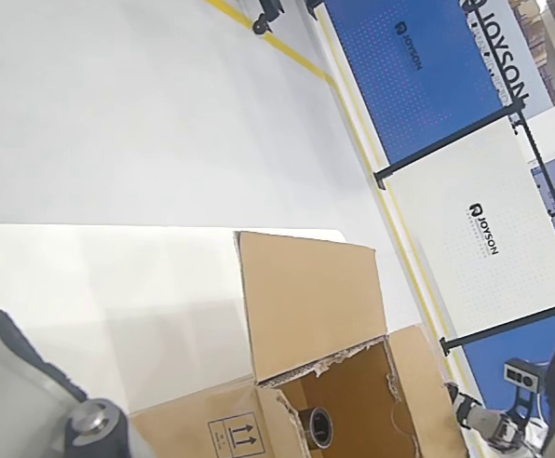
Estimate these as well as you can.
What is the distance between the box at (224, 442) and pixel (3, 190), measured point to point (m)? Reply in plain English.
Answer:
My estimate is 0.99m.
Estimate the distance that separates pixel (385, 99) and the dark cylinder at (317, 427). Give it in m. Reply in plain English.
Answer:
Around 3.13m.
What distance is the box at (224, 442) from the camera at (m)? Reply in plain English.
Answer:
Depth: 0.35m.
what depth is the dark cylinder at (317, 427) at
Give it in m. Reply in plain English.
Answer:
Maybe 0.54m.
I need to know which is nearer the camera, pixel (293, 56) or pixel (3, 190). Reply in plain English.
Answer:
Pixel (3, 190), it seems.
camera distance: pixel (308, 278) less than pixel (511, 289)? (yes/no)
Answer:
Yes
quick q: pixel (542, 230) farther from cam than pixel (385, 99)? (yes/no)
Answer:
No
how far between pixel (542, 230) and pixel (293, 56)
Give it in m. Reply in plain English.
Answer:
Roughly 1.98m.
